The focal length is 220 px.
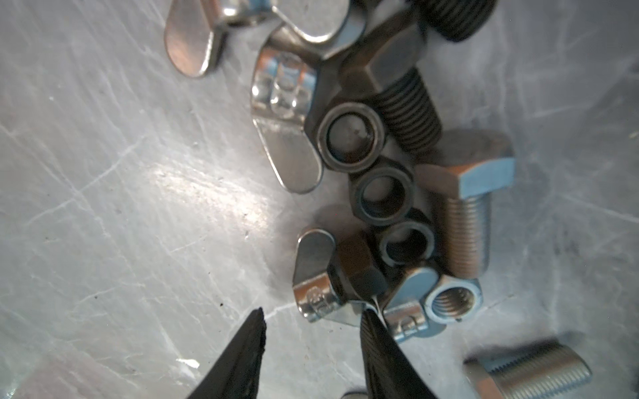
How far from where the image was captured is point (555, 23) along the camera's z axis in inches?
2.57

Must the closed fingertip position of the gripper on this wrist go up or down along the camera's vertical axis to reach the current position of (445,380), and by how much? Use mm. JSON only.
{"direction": "down", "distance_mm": 52}

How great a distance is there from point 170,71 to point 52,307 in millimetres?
142

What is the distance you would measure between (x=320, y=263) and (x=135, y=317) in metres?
0.11

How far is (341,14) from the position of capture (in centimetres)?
5.3

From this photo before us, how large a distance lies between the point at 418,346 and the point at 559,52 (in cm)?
13.1

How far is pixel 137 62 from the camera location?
0.242 feet

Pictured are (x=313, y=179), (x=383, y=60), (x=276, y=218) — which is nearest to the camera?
(x=383, y=60)

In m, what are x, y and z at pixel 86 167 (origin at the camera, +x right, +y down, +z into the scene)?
(-0.090, -0.010, 0.089)

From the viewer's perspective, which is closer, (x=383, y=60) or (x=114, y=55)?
(x=383, y=60)

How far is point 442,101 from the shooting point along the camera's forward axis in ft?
0.24

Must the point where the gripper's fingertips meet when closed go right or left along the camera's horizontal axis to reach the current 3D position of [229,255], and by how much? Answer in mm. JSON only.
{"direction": "left", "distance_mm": 37}

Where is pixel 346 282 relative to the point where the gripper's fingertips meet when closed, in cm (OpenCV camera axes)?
(1.4, -2.0, -1.2)

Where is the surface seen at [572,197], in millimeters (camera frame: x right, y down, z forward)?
(99, 1, 85)

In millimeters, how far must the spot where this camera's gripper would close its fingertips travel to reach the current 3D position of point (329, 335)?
35

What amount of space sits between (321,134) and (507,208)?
0.262 ft

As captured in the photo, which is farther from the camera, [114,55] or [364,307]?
[364,307]

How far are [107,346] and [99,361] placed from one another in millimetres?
18

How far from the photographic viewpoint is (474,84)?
0.236 feet

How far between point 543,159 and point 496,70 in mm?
36

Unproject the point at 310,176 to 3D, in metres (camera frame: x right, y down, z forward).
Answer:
(-0.001, -0.005, 0.072)

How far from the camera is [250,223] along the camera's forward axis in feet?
0.31

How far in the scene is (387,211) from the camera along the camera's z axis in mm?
80

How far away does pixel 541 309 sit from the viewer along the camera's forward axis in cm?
10.7

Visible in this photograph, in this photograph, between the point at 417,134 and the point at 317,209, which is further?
the point at 317,209

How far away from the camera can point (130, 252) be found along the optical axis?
104mm

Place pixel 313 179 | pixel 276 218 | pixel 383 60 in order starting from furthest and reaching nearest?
pixel 276 218 → pixel 313 179 → pixel 383 60
